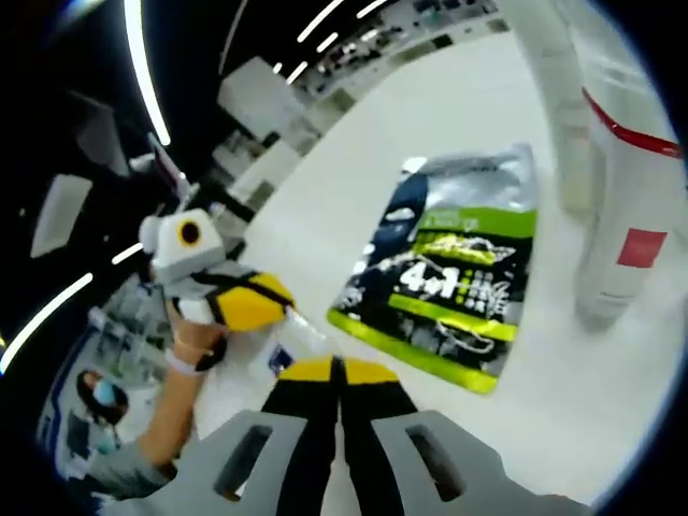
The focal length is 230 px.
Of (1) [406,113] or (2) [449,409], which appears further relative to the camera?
(1) [406,113]

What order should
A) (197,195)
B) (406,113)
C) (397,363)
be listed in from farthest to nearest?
(197,195)
(406,113)
(397,363)

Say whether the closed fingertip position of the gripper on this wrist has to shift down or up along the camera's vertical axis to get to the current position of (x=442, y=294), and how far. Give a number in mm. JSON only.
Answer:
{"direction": "up", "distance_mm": 37}

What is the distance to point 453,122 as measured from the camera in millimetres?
192

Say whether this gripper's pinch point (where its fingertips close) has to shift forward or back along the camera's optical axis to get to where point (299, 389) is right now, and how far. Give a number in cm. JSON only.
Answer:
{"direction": "back", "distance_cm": 5.1}

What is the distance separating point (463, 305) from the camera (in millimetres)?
96

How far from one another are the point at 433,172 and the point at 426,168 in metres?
0.013

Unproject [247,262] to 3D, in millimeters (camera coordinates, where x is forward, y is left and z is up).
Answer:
(366, 159, -7)

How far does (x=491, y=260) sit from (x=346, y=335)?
0.315 ft

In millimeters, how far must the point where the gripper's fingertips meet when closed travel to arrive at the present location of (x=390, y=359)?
24

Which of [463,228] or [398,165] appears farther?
[398,165]

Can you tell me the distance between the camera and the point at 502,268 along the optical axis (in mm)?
91

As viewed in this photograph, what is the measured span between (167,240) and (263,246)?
17.9cm

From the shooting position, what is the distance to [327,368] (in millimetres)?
92

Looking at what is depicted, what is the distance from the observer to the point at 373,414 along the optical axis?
0.062m

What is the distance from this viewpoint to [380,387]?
78 millimetres

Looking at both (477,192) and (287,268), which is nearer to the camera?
(477,192)

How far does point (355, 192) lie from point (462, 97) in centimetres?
19.8

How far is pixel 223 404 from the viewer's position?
18.6cm

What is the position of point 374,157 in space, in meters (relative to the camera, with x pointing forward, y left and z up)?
(0.262, -0.041, 0.125)

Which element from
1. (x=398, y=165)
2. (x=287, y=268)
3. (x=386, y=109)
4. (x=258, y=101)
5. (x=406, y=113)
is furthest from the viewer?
(x=258, y=101)

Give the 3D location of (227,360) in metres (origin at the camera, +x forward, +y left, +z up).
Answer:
(0.230, 0.137, -0.122)

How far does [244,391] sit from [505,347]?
210 millimetres

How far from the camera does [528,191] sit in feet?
0.316

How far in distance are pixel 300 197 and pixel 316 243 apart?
6.36 inches

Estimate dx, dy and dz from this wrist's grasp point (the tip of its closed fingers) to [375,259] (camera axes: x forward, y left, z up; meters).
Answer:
(0.031, -0.013, 0.055)

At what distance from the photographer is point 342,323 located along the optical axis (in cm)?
14.6
